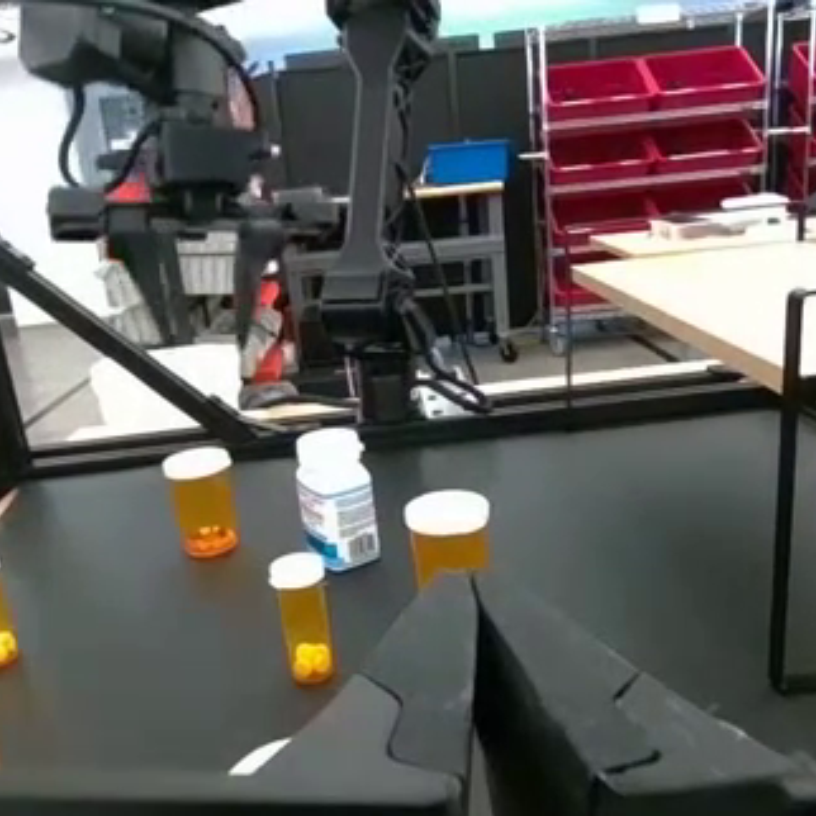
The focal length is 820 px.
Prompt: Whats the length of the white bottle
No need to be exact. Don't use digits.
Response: Four inches.

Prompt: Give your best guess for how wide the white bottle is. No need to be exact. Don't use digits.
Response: Two inches.

